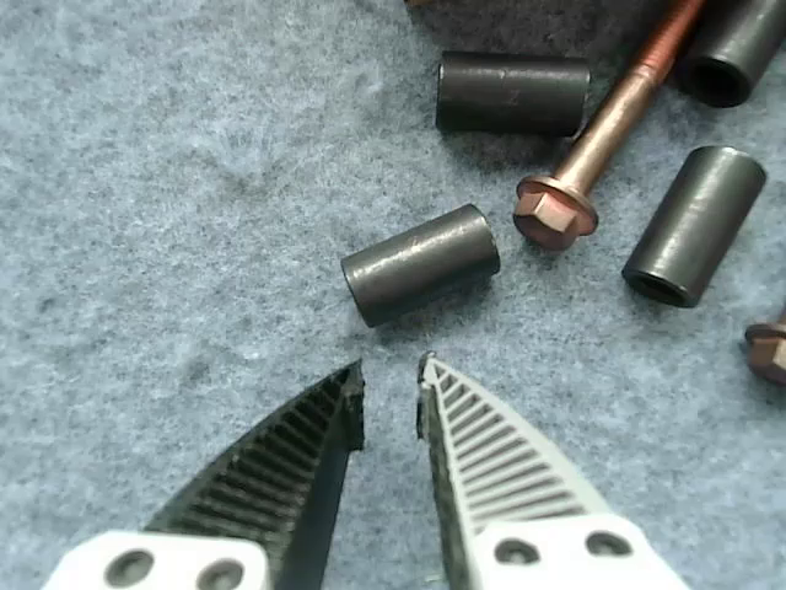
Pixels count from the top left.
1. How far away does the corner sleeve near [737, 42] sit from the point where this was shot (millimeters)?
126mm
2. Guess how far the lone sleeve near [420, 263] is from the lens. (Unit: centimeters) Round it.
12cm
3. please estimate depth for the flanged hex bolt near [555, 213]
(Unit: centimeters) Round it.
12cm
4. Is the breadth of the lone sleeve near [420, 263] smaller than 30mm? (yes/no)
yes
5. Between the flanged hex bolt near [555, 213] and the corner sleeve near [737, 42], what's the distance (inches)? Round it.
2in
